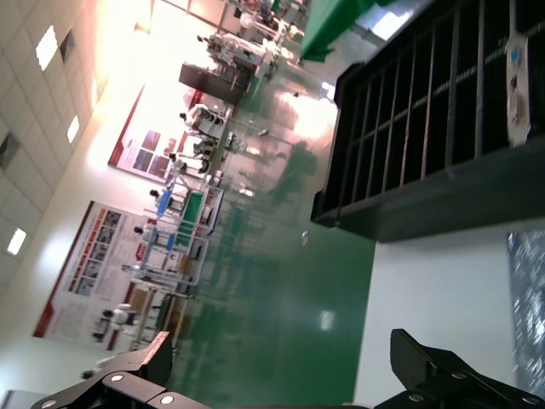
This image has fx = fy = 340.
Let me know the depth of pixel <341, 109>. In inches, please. 26.4 in
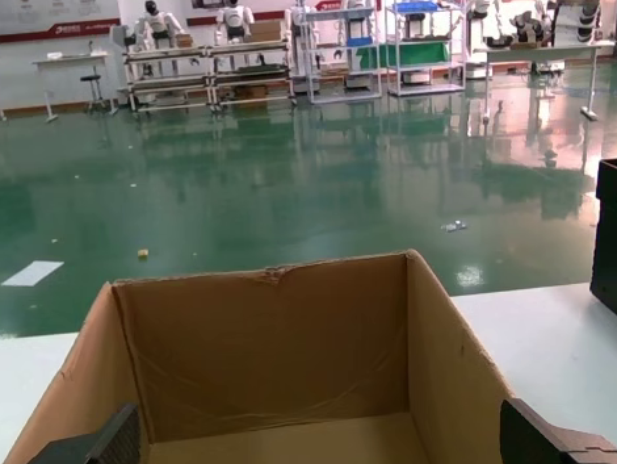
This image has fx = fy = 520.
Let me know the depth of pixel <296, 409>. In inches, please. 17.9 in
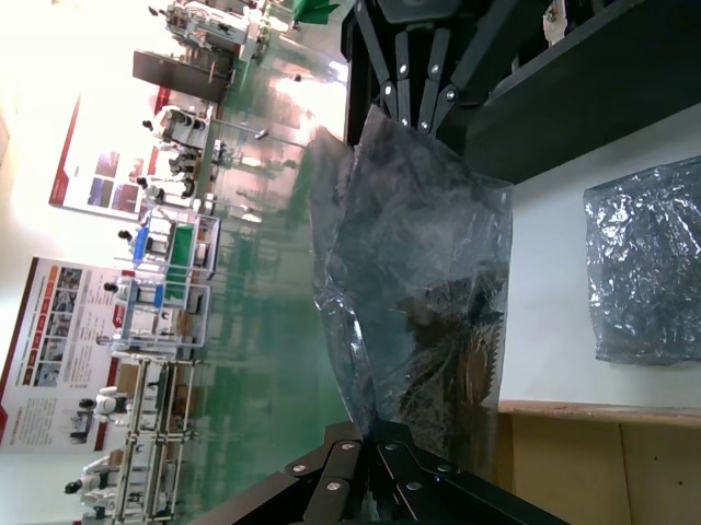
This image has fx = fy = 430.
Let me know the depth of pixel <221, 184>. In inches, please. 284.9 in
